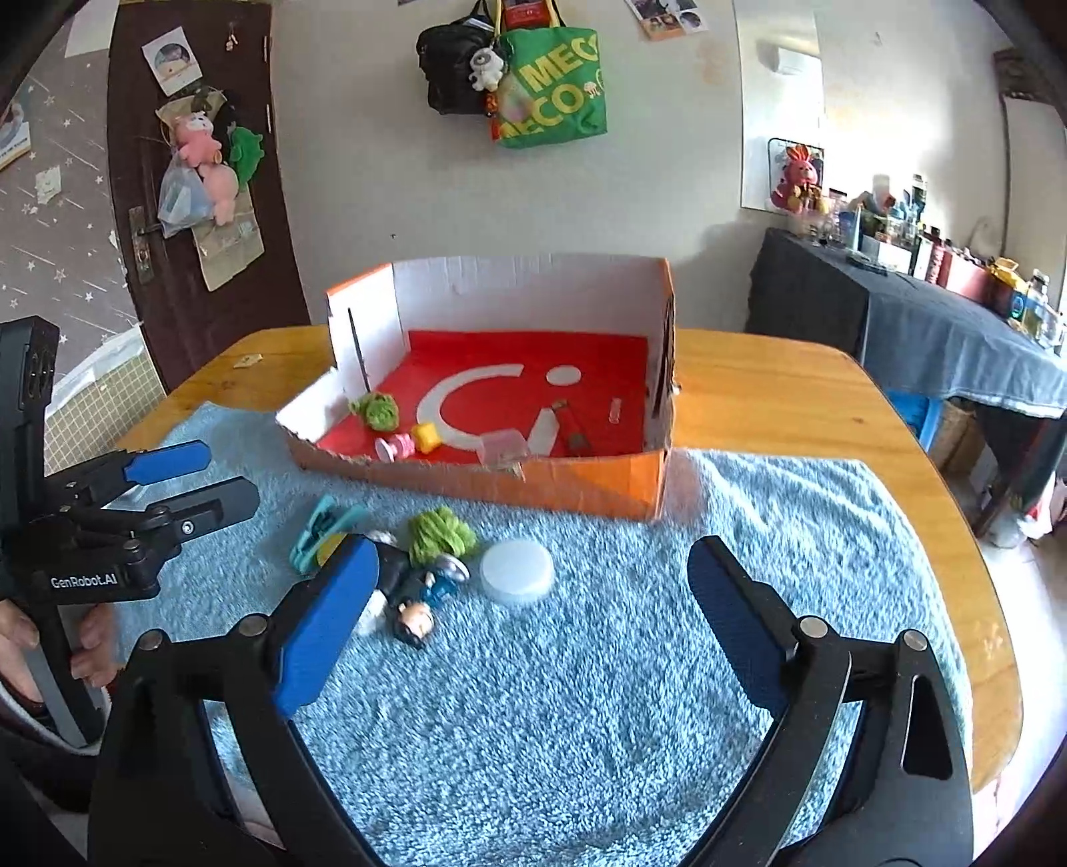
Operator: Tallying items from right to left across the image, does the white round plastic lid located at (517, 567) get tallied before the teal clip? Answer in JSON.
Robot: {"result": "yes"}
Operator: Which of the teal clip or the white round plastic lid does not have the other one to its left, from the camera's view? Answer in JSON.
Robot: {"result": "the teal clip"}
